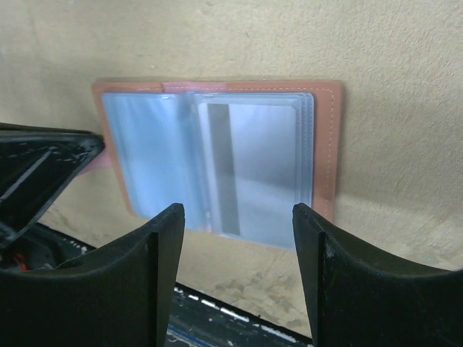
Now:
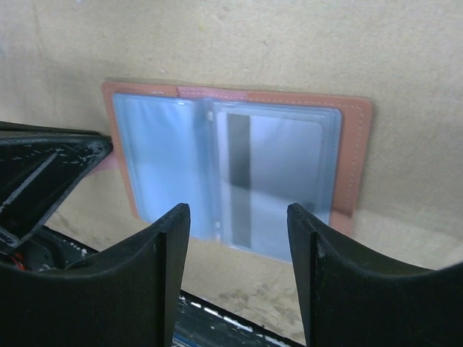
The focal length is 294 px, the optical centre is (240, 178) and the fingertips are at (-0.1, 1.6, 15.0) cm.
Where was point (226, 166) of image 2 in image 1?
[210, 156]
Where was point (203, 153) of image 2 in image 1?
[188, 144]
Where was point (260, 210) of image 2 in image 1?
[246, 197]
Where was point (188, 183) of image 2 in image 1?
[177, 176]
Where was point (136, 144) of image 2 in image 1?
[126, 141]
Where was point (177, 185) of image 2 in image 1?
[168, 178]
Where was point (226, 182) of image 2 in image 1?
[212, 172]
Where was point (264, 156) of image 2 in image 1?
[245, 143]
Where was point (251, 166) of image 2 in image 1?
[234, 154]
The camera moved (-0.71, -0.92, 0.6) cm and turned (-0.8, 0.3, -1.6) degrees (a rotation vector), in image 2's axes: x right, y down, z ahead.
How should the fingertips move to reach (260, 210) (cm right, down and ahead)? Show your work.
In image 1: (246, 197)
Lens distortion: small
Without the rotation = (246, 197) rotated by (0.8, -0.3, 1.6) degrees = (244, 193)
Parallax in y = 193 − 210 = -17 px
Pixels from centre = 193 − 178 = 15 px
Depth = (focal length × move down − pixels from centre × move ahead) ÷ parallax = (294 × (-0.92) − 15 × 0.6) ÷ (-17) = (-270.48 − 9) ÷ (-17) = -279.48 ÷ (-17) = 16.4 cm
Right of the camera = (x − centre x) × depth ÷ focal length = (260 − 240) × 16.4 ÷ 294 = 1.1 cm
Down from the camera = (y − centre y) × depth ÷ focal length = (210 − 178) × 16.4 ÷ 294 = 1.8 cm
Offset = (right, down, depth) − fingertips = (1.1, 1.8, 16.4) − (-0.1, 1.6, 15.0) = (1.2, 0.2, 1.4) cm
Would closing now pinch that exact spot? maybe
